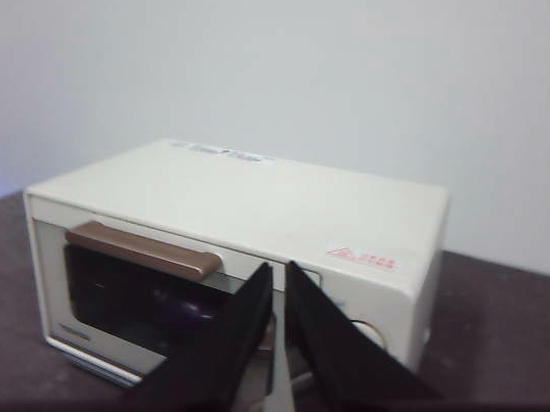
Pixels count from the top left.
gripper opening for the door handle: 1 in.
farther target (the oven, the door handle): The oven.
